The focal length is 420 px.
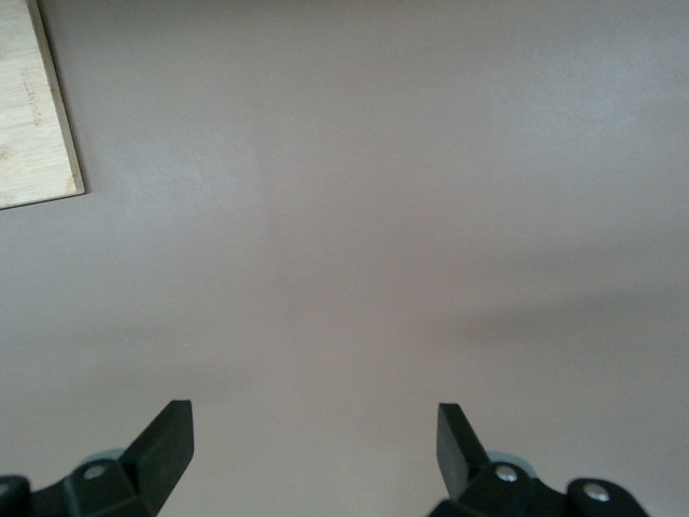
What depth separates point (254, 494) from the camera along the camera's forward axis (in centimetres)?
58.8

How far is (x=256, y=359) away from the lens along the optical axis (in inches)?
21.91

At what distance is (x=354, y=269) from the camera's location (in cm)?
53.2

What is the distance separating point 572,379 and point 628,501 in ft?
1.69

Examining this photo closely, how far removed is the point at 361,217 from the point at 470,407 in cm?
29.2

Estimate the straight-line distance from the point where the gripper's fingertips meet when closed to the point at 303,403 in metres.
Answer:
0.42

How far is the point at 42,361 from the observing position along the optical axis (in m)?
0.57

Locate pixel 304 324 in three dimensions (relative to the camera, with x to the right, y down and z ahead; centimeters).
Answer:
(-5.6, 8.4, 54.6)

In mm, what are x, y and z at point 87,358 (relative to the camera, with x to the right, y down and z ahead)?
(-357, 135, 568)

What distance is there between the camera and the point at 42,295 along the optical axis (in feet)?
1.82

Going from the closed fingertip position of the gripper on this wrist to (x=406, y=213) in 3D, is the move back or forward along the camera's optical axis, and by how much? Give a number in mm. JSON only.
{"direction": "forward", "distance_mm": 354}

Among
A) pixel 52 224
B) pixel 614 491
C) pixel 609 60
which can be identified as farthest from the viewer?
pixel 52 224

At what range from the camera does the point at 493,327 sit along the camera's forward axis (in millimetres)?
535

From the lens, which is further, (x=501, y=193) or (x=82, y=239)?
(x=82, y=239)

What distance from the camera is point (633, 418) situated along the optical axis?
545 millimetres

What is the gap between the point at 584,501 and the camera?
0.305ft

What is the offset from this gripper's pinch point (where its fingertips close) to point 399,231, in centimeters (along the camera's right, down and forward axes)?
(7.7, -9.6, 35.8)

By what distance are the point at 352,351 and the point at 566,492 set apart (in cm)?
45.6

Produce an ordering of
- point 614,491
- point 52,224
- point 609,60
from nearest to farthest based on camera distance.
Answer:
point 614,491 → point 609,60 → point 52,224

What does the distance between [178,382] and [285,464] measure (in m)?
0.19

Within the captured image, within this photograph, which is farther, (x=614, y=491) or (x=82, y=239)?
(x=82, y=239)

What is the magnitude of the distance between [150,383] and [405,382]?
1.143 feet

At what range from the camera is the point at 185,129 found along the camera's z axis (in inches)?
20.26

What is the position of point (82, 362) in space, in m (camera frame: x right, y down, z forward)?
(-0.365, 0.141, 0.569)

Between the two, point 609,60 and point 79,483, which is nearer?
point 79,483

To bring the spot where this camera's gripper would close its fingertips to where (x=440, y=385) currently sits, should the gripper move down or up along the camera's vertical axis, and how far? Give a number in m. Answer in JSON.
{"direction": "down", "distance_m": 0.106}

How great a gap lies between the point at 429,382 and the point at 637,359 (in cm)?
27.0
